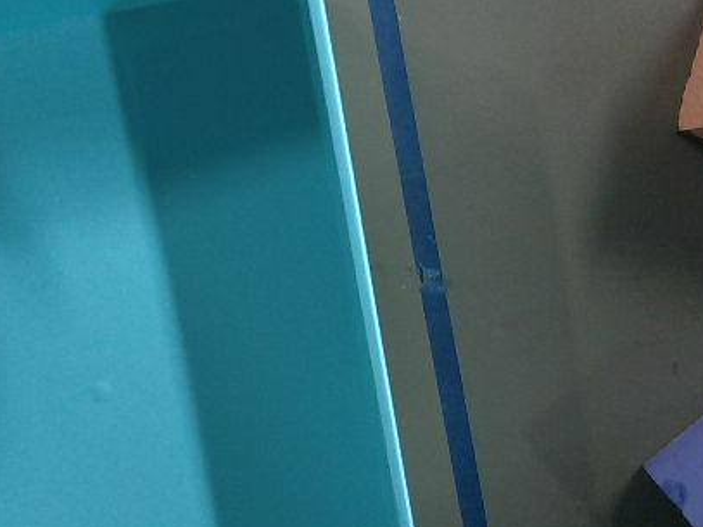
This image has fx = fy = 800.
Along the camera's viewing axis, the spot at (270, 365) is 13.0 inches out.
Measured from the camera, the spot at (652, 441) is 13.1 inches away.
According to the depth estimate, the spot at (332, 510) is 13.4 inches from the camera.
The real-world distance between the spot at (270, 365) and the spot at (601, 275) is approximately 5.4 inches.
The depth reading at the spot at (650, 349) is 12.9 inches.
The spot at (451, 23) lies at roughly 12.3 inches from the camera.
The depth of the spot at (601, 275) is 12.8 inches.
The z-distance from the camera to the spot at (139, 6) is 12.3 inches.
